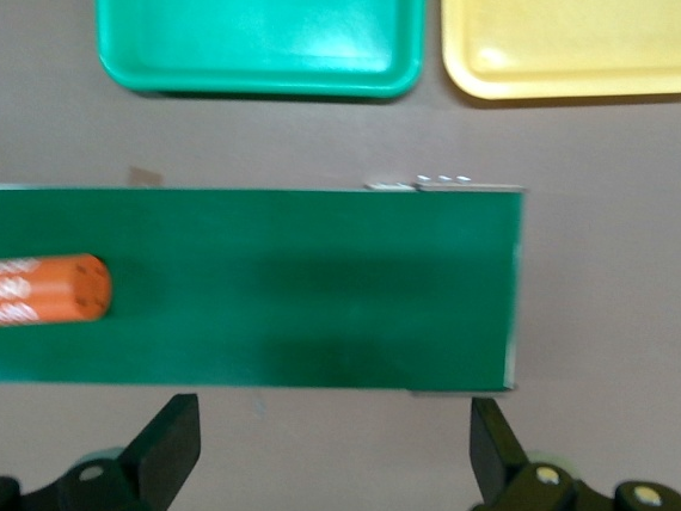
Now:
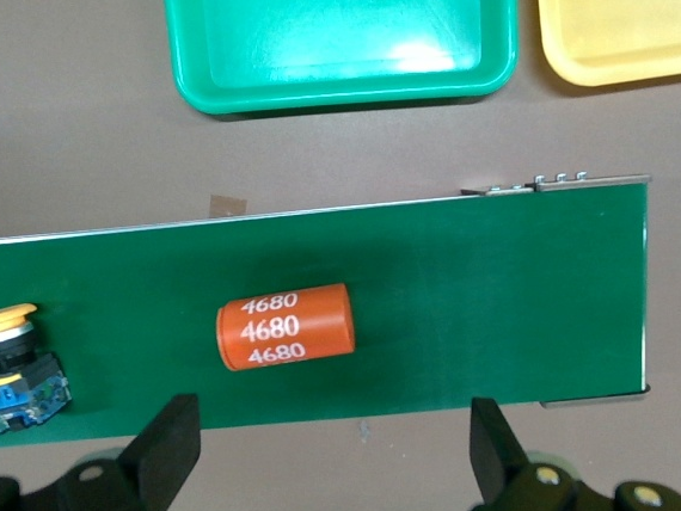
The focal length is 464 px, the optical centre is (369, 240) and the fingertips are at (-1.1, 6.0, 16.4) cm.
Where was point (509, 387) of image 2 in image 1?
[384, 372]
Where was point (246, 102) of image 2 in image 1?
[169, 81]
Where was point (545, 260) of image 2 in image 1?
[423, 256]
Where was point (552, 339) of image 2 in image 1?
[426, 331]
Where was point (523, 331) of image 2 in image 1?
[400, 320]
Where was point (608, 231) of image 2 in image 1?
[484, 234]
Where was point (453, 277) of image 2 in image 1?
[340, 262]
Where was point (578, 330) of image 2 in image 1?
[450, 324]
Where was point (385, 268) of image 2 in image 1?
[284, 248]
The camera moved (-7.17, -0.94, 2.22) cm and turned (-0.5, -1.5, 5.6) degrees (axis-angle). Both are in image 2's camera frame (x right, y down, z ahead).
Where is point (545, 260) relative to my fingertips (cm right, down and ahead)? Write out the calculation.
In image 1: (423, 256)
Lens distortion: small
Corrected for the turn = (423, 256) rotated by (0.5, 1.5, -5.6) degrees = (436, 246)
Parallax in x = 436 - 545 = -109 px
Pixels from centre = 436 - 369 = 67 px
Depth = (focal length * move right - pixels from centre * move ahead) / parallax = (464 * (-7.17) - 67 * 2.22) / (-109) = (-3326.88 - 148.74) / (-109) = -3475.62 / (-109) = 31.9 cm
Right of the camera = (x - centre x) * depth / focal length = (545 - 369) * 31.9 / 464 = 12.1 cm
Down from the camera = (y - centre y) * depth / focal length = (260 - 240) * 31.9 / 464 = 1.4 cm
From the fingertips = (right, down, depth) - fingertips = (12.1, 1.4, 31.9) - (-1.1, 6.0, 16.4) = (13.2, -4.6, 15.5) cm
Between the fingers? no
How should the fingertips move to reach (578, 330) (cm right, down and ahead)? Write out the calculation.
In image 1: (450, 324)
Lens distortion: small
Corrected for the turn = (450, 324) rotated by (0.5, 1.5, -5.6) degrees = (470, 311)
Parallax in x = 470 - 578 = -108 px
Pixels from centre = 470 - 369 = 101 px
Depth = (focal length * move right - pixels from centre * move ahead) / parallax = (464 * (-7.17) - 101 * 2.22) / (-108) = (-3326.88 - 224.22) / (-108) = -3551.1 / (-108) = 32.9 cm
Right of the camera = (x - centre x) * depth / focal length = (578 - 369) * 32.9 / 464 = 14.8 cm
Down from the camera = (y - centre y) * depth / focal length = (330 - 240) * 32.9 / 464 = 6.4 cm
From the fingertips = (right, down, depth) - fingertips = (14.8, 6.4, 32.9) - (-1.1, 6.0, 16.4) = (15.9, 0.4, 16.5) cm
Between the fingers? no
